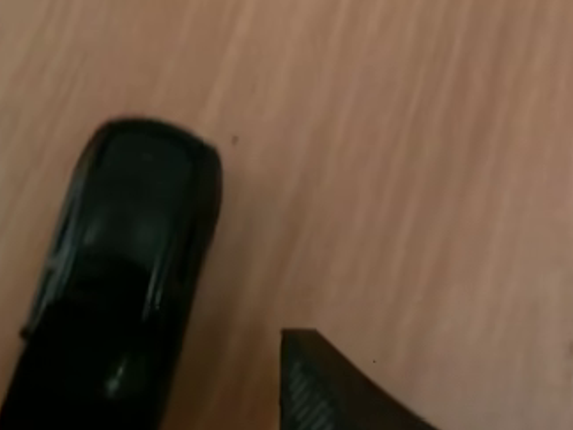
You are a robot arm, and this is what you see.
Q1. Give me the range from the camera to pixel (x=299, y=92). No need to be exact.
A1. approximately 15 centimeters

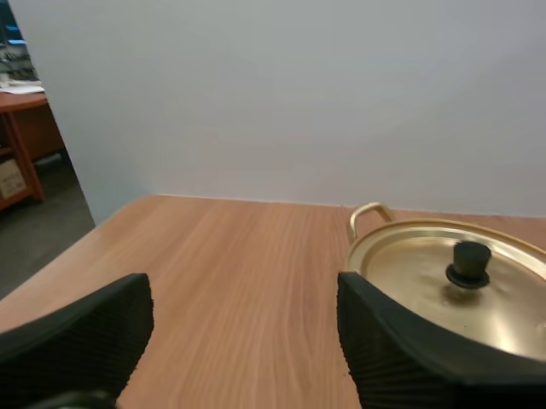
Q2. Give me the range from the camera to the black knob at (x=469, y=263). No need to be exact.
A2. approximately 22 centimeters

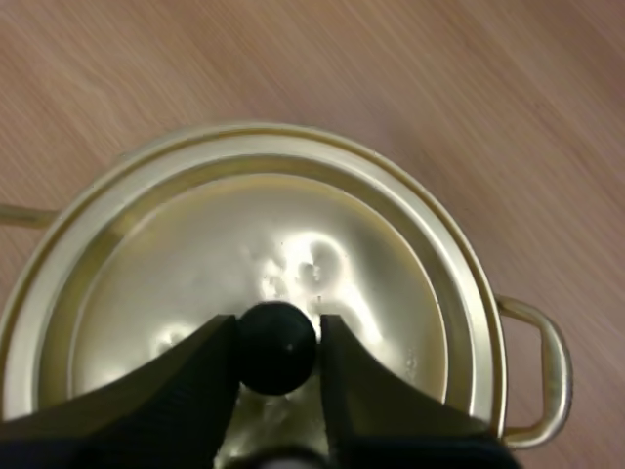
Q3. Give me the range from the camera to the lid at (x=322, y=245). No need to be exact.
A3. approximately 14 centimeters

